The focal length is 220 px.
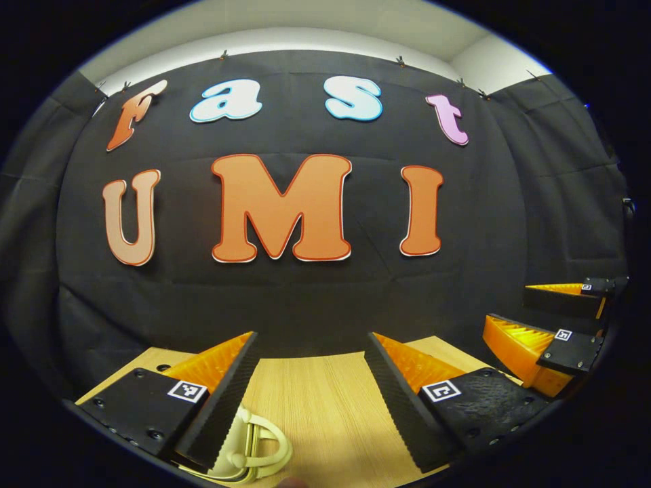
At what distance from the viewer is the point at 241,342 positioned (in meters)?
0.119

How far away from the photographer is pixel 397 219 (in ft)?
2.140

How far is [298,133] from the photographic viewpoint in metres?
0.578

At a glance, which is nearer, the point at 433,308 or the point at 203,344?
the point at 203,344

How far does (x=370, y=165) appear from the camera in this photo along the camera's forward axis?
24.55 inches

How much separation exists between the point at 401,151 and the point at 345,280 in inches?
20.21

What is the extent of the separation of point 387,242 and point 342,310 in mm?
278

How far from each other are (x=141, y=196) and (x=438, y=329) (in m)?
1.223

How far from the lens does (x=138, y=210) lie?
0.491 m

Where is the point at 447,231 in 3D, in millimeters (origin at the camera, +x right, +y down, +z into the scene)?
(440, -52, 695)

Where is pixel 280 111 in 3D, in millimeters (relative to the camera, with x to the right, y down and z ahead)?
(-135, -482, 562)

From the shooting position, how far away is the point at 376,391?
0.505 m

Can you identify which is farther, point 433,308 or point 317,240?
point 433,308

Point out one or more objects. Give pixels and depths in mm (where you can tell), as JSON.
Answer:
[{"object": "table", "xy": [312, 407], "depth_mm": 446}, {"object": "suitcase", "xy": [247, 447]}, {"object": "black cloth wall", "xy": [298, 299], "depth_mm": 625}]

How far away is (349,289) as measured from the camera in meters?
0.648

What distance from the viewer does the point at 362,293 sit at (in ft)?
2.159

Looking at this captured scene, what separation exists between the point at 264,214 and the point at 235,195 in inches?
4.15
